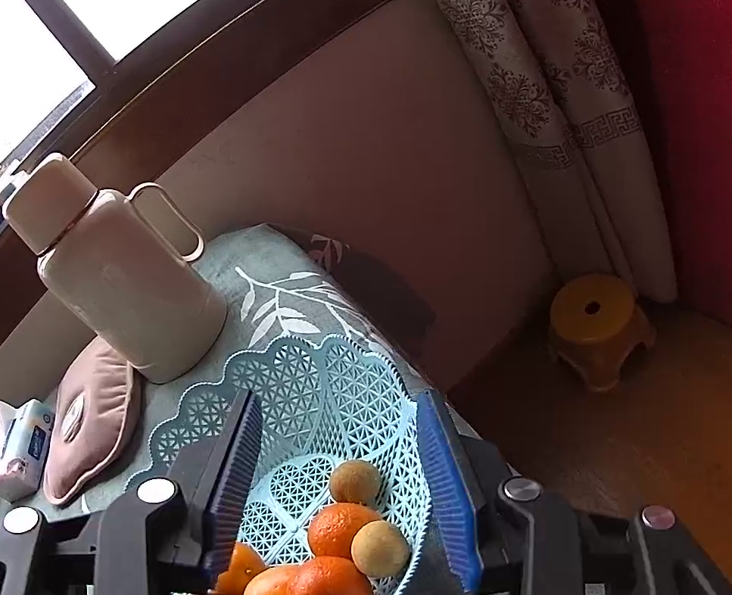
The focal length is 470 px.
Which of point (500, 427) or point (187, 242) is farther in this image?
point (500, 427)

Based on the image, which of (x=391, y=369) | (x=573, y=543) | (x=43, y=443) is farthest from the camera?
(x=43, y=443)

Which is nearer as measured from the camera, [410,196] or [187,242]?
[187,242]

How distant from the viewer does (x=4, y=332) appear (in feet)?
1.884

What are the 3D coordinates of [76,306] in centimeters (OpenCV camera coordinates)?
(-27.9, 1.0, 38.8)

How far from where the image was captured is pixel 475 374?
3.540ft

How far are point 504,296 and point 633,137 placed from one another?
0.460 metres

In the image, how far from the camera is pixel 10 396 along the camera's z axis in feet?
1.991

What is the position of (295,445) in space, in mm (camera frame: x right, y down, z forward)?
(-46, 98, 295)

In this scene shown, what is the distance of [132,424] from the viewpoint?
0.398 m

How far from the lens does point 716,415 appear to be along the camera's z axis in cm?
71.2

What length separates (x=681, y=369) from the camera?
822 mm

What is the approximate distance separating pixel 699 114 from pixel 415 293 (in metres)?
0.612

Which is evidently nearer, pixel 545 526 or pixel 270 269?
pixel 545 526

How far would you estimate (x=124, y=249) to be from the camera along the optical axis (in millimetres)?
380

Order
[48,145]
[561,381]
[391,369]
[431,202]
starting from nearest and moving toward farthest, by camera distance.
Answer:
[391,369], [48,145], [431,202], [561,381]

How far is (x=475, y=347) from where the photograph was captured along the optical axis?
1036 millimetres

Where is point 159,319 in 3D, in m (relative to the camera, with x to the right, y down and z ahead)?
(-0.196, 0.022, 0.414)

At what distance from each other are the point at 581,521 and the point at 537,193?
89.1 cm

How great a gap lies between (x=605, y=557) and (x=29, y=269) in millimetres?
744

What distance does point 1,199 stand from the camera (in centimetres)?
51.3

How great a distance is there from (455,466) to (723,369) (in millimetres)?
1001

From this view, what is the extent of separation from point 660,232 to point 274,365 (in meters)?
0.841
